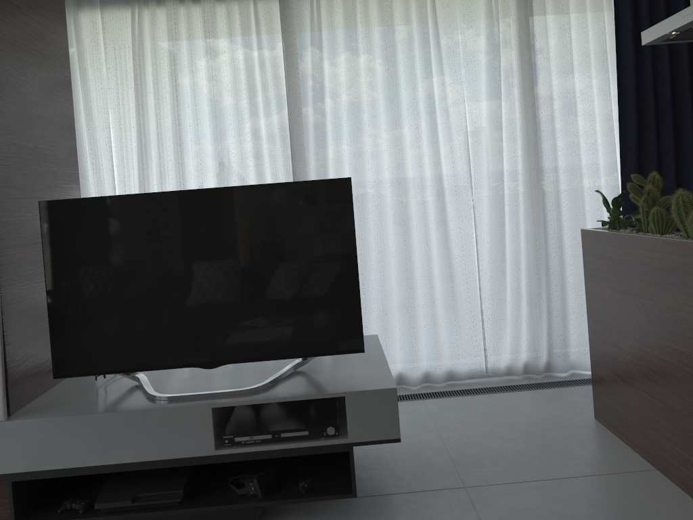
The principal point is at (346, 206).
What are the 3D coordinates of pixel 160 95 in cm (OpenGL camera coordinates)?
(-115, 69, -370)

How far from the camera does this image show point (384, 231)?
3.71m

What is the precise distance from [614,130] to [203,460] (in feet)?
9.87

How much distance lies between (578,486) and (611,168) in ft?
6.72

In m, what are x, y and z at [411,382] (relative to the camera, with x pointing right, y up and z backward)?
(0.40, -1.09, -3.71)

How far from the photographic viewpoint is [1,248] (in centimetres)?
223

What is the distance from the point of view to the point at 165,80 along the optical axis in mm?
3735

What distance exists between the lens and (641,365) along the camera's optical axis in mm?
2514

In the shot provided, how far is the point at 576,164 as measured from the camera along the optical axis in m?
3.70

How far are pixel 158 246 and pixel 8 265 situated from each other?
55cm

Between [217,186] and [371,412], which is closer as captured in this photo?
[371,412]

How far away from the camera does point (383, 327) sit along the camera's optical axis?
12.2 feet

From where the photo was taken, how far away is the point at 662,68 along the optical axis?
3.70 metres

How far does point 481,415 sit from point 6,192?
250 centimetres

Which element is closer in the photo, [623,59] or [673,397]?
[673,397]

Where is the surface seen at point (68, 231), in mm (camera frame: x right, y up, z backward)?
(-1094, -99, -2348)

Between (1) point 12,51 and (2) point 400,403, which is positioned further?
(2) point 400,403

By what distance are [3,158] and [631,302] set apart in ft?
8.58

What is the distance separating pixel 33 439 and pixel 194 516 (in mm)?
648

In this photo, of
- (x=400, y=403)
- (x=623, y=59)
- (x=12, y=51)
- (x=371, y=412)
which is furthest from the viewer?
(x=623, y=59)

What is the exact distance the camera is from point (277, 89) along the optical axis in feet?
12.2

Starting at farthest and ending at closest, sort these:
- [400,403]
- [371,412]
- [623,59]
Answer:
[623,59] → [400,403] → [371,412]

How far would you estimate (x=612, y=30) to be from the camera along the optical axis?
12.2 ft
